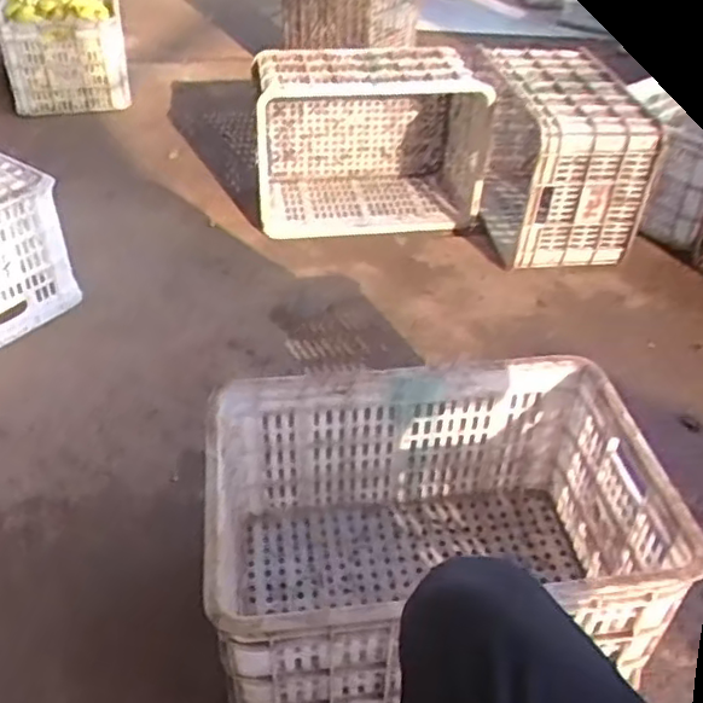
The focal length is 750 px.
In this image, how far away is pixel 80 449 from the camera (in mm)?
1210

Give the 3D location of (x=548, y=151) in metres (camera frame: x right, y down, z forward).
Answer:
(0.380, -0.384, 1.433)

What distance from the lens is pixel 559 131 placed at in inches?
56.88

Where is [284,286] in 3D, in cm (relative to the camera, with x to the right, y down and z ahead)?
(-14.1, -13.6, 157.0)

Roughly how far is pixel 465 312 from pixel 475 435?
512mm

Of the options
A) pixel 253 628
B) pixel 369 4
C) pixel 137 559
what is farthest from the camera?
pixel 369 4

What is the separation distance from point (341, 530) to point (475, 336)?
1.833 feet

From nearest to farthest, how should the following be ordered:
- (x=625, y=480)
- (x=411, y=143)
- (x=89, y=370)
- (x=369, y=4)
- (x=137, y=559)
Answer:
1. (x=625, y=480)
2. (x=137, y=559)
3. (x=89, y=370)
4. (x=411, y=143)
5. (x=369, y=4)

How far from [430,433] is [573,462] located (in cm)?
20.7

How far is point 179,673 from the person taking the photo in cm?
94.8

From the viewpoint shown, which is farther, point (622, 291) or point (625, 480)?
point (622, 291)

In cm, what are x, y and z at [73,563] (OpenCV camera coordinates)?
(-38.7, 29.5, 103.7)

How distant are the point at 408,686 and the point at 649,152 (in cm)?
129.2

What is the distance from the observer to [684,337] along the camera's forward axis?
4.828ft

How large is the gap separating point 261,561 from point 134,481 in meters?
0.254

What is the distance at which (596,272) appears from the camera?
1636 millimetres

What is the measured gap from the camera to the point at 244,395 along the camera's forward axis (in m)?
0.944

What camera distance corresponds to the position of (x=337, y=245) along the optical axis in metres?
1.681

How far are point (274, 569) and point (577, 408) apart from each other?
1.566 feet

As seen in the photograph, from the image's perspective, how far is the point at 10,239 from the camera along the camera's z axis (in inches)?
52.10

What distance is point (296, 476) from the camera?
1063 millimetres

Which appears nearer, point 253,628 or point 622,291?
point 253,628
